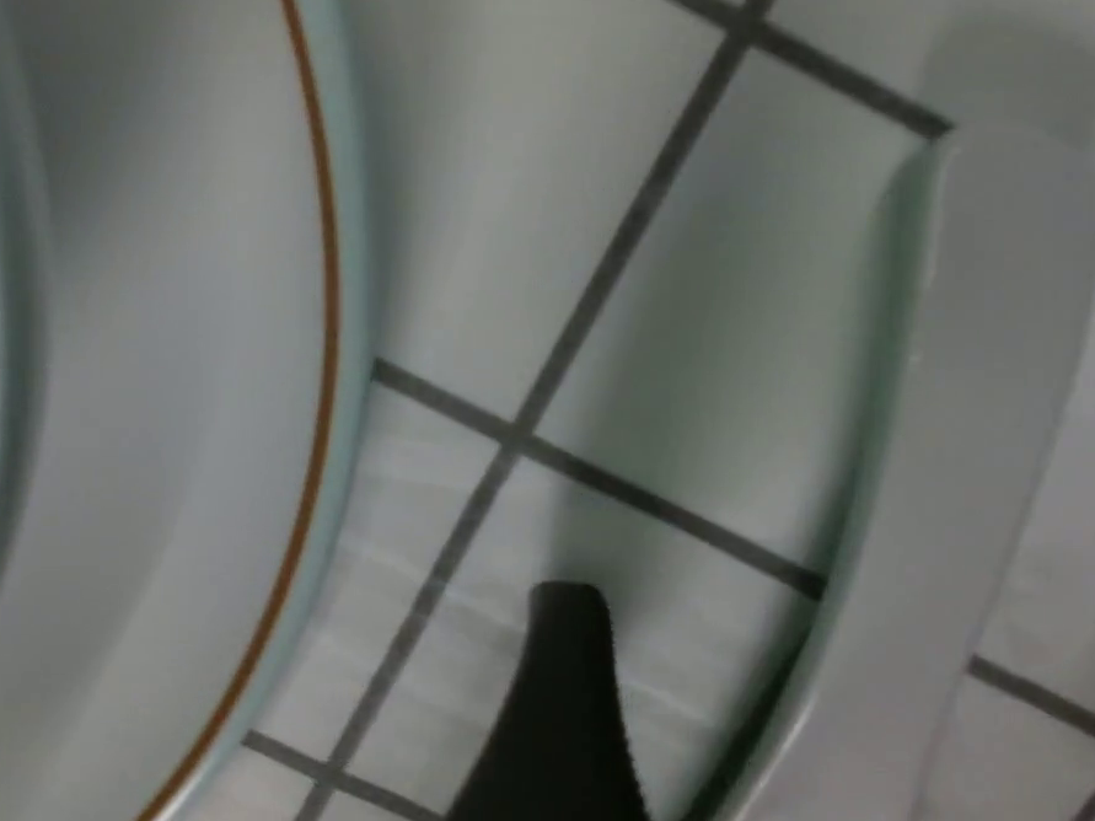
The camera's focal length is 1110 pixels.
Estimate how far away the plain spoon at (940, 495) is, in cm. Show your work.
Real span ~ 1.7 cm
Edges: (862, 470), (1024, 523)
Apparent span = sqrt((1024 - 862)**2 + (523 - 470)**2) = 170 px
Depth = focal length * real span / apparent span = 1110 * 1.7 / 170 = 11.1 cm
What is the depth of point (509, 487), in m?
0.112
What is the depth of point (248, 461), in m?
0.109
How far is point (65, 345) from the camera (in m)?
0.106
